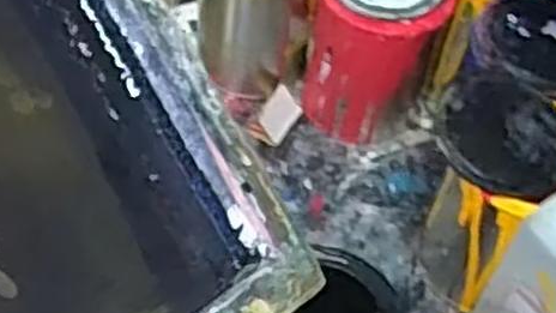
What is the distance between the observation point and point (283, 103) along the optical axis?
80.9cm

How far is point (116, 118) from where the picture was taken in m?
0.489

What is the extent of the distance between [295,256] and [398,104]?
31.3 cm

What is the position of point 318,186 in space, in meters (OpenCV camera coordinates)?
(0.034, 0.026, 0.766)

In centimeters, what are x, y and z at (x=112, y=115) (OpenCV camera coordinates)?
(-9.3, -2.3, 48.7)

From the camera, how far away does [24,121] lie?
0.453 metres

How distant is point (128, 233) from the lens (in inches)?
18.05

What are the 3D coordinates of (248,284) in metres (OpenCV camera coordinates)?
(-0.016, 0.067, 0.459)

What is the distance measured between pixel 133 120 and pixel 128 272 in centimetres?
9.1

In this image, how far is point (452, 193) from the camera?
2.146ft

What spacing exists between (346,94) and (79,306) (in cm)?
38.3

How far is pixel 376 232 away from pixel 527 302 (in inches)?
7.79

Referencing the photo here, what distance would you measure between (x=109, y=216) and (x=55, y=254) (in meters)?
0.038

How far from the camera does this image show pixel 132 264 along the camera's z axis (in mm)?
455

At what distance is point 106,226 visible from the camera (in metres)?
0.452

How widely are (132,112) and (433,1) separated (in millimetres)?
310

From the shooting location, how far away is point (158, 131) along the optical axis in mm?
499

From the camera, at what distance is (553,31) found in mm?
697
